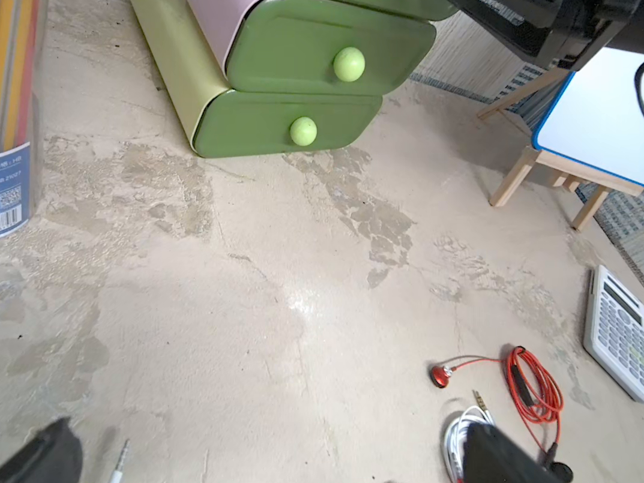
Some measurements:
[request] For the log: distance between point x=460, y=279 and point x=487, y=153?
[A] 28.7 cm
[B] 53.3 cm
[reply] [A] 28.7 cm
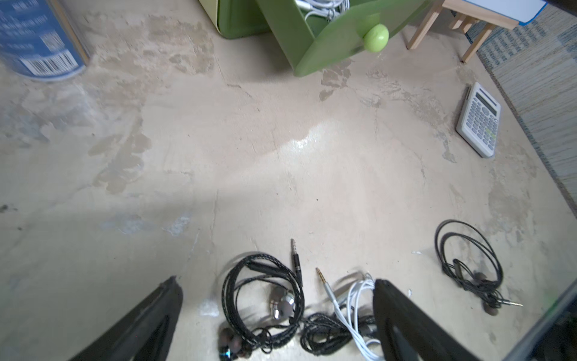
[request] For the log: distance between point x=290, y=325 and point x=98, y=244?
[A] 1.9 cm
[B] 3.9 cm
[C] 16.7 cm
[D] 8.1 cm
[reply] [C] 16.7 cm
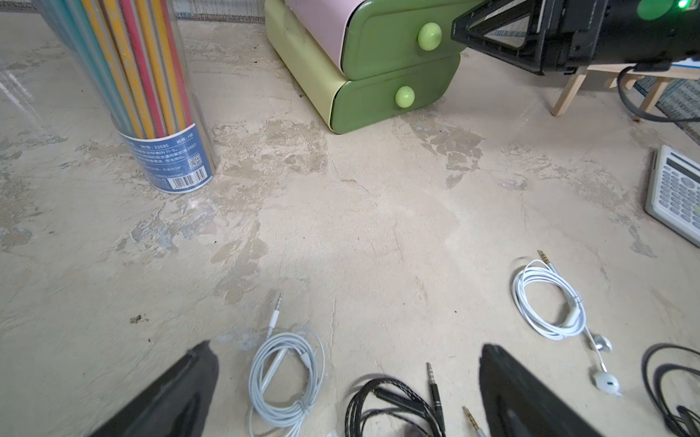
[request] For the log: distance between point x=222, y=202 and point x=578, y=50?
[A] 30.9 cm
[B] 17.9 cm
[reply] [A] 30.9 cm
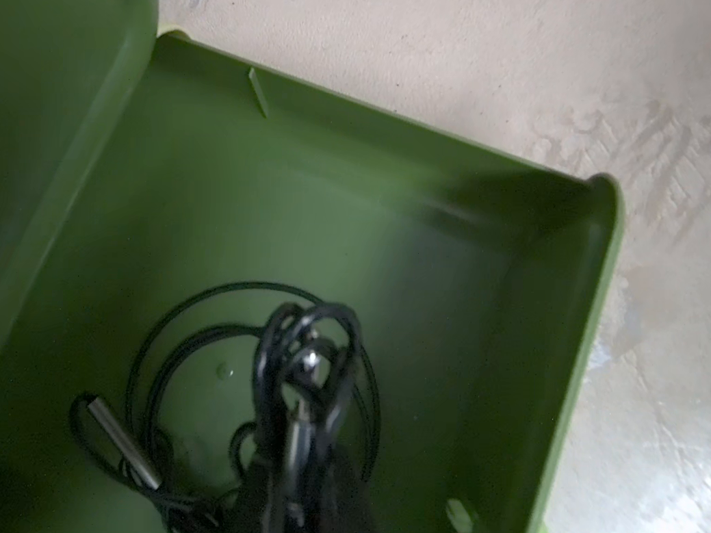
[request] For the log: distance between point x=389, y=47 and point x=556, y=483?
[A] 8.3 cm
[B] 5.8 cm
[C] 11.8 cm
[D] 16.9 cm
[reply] [D] 16.9 cm
